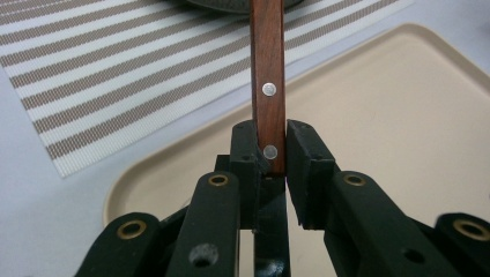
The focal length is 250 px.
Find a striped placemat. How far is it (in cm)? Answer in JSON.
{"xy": [116, 64], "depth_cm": 20.6}
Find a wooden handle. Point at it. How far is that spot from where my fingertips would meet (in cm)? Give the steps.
Where the fingertips would meet: at (267, 143), depth ≈ 11.2 cm
Wooden handle: at (262, 100), depth ≈ 9.7 cm
Forward = object depth - fingertip depth = 9.7 - 11.2 = -1.5 cm
Right of the fingertips ≈ -0.3 cm
Down from the fingertips ≈ -1.7 cm
Total distance = √(forward² + right² + down²) = √((-1.5)² + (-0.3)² + (-1.7)²) = 2.3 cm
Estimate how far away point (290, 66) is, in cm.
24.1
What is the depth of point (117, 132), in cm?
17.9
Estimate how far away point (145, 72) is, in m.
0.21
